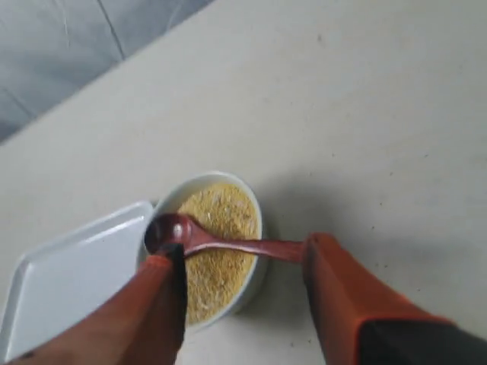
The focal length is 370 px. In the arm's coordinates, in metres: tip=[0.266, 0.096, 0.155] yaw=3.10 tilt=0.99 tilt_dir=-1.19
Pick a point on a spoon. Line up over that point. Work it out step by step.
Spoon: pixel (170, 228)
Where the gripper would land: (380, 328)
Offset right in the image ≈ -0.145 m
Offset up in the image ≈ 0.079 m
Image right, in the arm's axes = (cos(yaw), sin(yaw)) = (cos(3.10), sin(3.10)) = (-0.999, 0.042)
Image up, in the arm's axes = (-sin(yaw), cos(yaw)) = (-0.042, -0.999)
Move = offset right * image right + offset up * image up = -0.145 * (-0.999, 0.042) + 0.079 * (-0.042, -0.999) = (0.142, -0.085) m
Target = tip + move = (0.266, 0.096) + (0.142, -0.085) = (0.408, 0.011) m
Length of the move = sqrt(0.142^2 + (-0.085)^2) = 0.165 m
Lined up already (within 0.02 m)? 0.165 >= 0.02, so no
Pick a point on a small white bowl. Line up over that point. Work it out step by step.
Small white bowl: pixel (170, 204)
Where the gripper would land: (380, 328)
Offset right in the image ≈ -0.155 m
Offset up in the image ≈ 0.106 m
Image right, in the arm's axes = (cos(yaw), sin(yaw)) = (cos(3.10), sin(3.10)) = (-0.999, 0.042)
Image up, in the arm's axes = (-sin(yaw), cos(yaw)) = (-0.042, -0.999)
Move = offset right * image right + offset up * image up = -0.155 * (-0.999, 0.042) + 0.106 * (-0.042, -0.999) = (0.150, -0.112) m
Target = tip + move = (0.266, 0.096) + (0.150, -0.112) = (0.416, -0.016) m
Length of the move = sqrt(0.150^2 + (-0.112)^2) = 0.187 m
Lined up already (within 0.02 m)? 0.187 >= 0.02, so no
